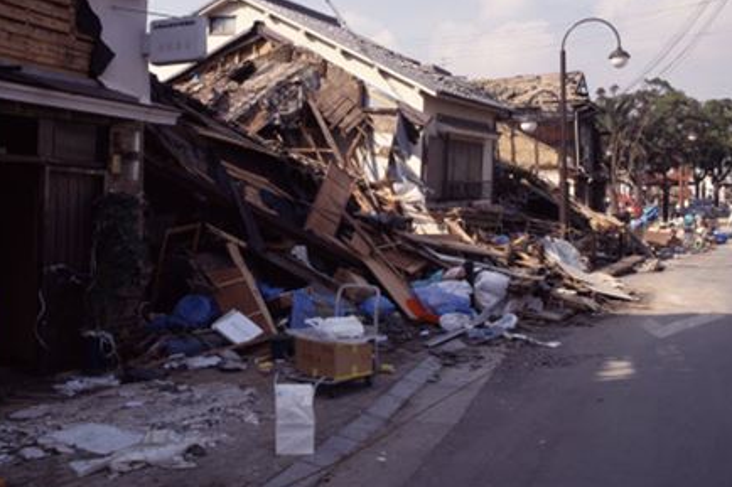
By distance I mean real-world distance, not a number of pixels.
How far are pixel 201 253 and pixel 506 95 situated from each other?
1119 inches

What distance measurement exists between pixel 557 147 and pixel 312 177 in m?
21.6

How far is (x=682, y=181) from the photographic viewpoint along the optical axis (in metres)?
52.2

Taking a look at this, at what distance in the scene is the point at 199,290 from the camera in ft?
35.4

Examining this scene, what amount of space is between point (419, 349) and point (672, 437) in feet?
14.9

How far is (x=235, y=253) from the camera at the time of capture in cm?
1106

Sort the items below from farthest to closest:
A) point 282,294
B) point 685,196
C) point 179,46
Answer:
point 685,196
point 282,294
point 179,46

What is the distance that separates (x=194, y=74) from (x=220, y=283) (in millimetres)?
12881

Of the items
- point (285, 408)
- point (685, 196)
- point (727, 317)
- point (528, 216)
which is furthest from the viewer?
point (685, 196)

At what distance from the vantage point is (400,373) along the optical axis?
927 centimetres

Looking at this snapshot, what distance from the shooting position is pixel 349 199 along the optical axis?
16.0 metres

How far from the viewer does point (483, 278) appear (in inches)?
533

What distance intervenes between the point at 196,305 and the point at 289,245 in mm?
2525

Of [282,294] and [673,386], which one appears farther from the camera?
[282,294]

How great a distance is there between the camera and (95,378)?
27.1ft

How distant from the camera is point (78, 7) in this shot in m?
8.38

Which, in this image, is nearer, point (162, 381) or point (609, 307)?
point (162, 381)

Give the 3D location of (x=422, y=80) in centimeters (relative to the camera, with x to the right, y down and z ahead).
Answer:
(154, -447, 2051)

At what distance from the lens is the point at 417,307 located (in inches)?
498

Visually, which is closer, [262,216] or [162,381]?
[162,381]

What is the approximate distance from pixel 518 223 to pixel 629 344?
11690 mm

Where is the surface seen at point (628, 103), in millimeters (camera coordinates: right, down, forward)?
(17438, -9347, 50775)

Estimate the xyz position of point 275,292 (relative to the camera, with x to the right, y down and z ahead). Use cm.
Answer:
(-137, 74, 1139)
